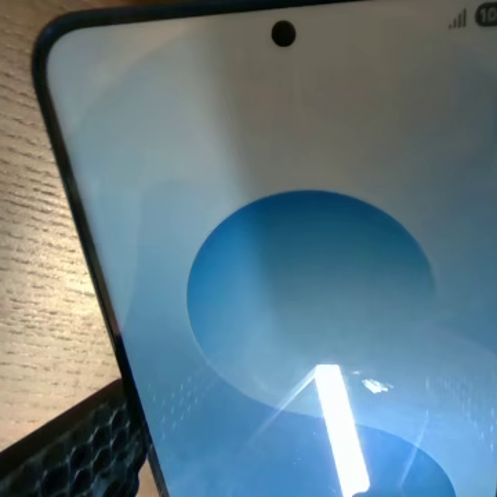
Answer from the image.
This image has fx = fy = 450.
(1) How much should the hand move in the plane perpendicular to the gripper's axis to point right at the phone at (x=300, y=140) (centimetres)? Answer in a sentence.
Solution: To point right at the phone at (x=300, y=140), I need to shift 0.2 cm left and 5.7 cm up.
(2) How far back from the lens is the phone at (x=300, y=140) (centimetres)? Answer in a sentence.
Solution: The scene depth at the phone at (x=300, y=140) is 6.9 cm.
